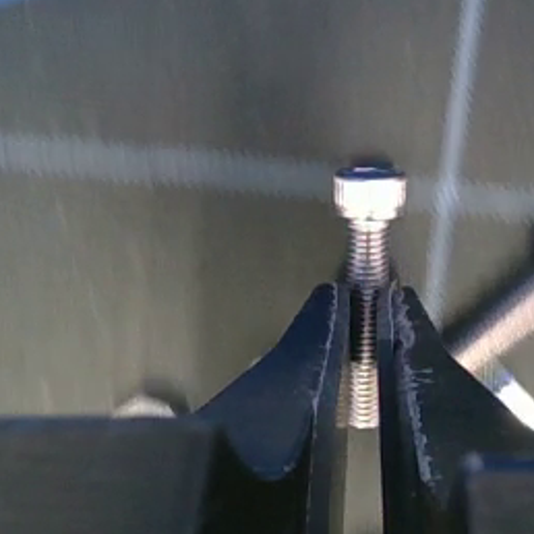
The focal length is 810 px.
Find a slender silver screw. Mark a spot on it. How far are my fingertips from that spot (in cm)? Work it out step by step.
Where the fingertips would meet: pixel (364, 312), depth ≈ 14.9 cm
Slender silver screw: pixel (369, 193), depth ≈ 14.2 cm
Ahead = object depth - fingertip depth = 14.2 - 14.9 = -0.7 cm
Right of the fingertips ≈ 0.1 cm
Down from the fingertips ≈ -2.2 cm
Total distance = √(ahead² + right² + down²) = √((-0.7)² + 0.1² + (-2.2)²) = 2.3 cm
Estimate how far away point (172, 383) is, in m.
0.16
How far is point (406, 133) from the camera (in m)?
0.15
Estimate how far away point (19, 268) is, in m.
0.15
